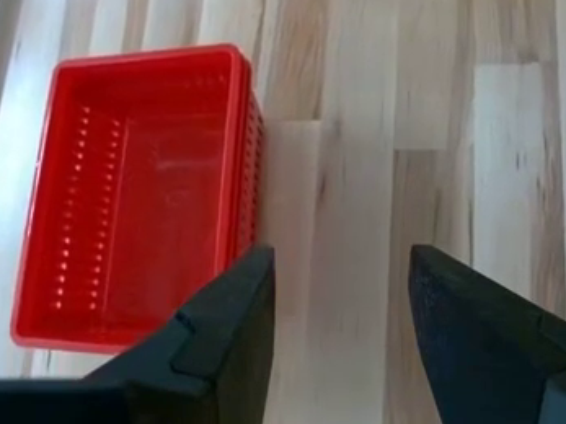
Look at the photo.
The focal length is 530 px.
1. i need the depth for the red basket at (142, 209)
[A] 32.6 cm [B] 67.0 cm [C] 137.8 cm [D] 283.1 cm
[A] 32.6 cm
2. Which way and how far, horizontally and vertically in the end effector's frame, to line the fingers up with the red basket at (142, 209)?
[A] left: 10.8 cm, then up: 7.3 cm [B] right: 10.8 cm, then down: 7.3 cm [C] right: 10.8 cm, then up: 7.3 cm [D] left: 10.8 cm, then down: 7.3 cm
[D] left: 10.8 cm, then down: 7.3 cm
